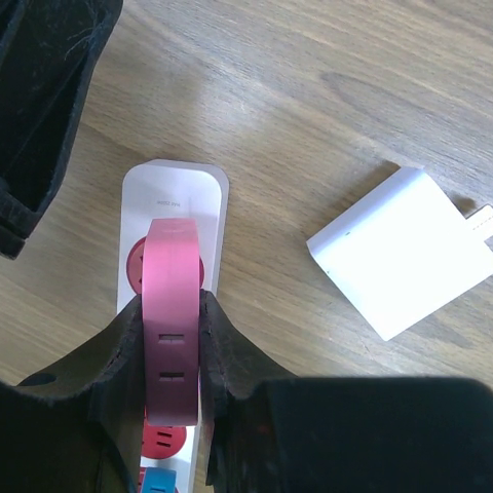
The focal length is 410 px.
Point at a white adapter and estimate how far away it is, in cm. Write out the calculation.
Pixel: (403, 252)
Opposite edges: (375, 189), (457, 295)
Span in the image = √((457 − 375)² + (295 − 189)²) = 134 px
Actual span ≈ 5.6 cm
Distance from the camera = focal length × actual span / span in the image = 410 × 5.6 / 134 = 17.1 cm
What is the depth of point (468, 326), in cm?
20.0
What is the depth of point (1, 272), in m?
0.241
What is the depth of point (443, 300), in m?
0.170
